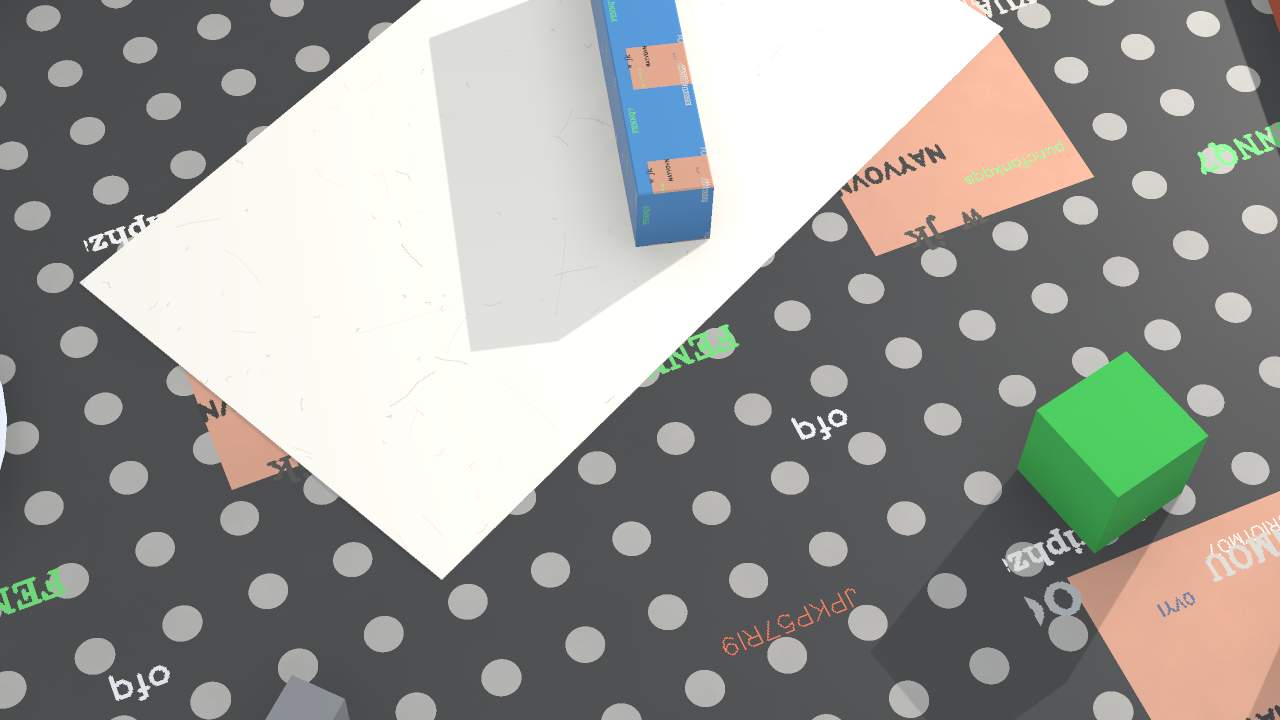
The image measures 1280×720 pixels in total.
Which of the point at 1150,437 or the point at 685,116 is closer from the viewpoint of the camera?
the point at 1150,437

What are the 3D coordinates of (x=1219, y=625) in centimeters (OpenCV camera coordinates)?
(26.7, 12.2, 104.9)

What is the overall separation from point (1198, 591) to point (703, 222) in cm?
30.0

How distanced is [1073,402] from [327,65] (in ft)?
1.44

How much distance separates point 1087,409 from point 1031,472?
0.05 metres

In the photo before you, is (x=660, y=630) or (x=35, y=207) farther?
(x=35, y=207)

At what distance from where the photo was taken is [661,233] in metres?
1.15

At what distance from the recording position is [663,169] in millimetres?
1122

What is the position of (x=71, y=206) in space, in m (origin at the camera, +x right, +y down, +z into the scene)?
(-0.290, -0.078, 1.160)

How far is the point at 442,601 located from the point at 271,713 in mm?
100

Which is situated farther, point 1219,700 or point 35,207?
point 35,207

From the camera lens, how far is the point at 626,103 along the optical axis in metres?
1.14

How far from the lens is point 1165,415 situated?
104.3 centimetres

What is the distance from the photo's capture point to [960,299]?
114.1cm

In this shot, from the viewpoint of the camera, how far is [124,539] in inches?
41.79

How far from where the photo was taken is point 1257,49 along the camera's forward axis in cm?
123.0

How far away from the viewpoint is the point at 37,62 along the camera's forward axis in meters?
1.21
